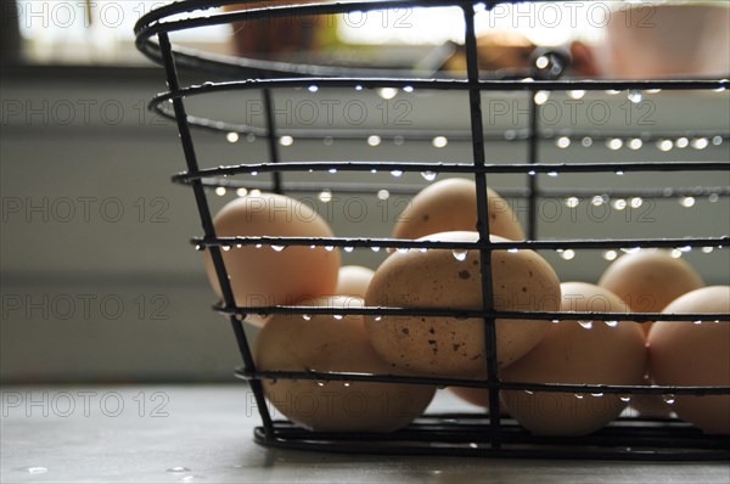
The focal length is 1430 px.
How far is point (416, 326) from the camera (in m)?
0.416
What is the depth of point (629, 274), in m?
0.503
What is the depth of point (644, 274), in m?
0.500
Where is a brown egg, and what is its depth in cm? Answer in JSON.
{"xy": [458, 293], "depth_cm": 41.3}
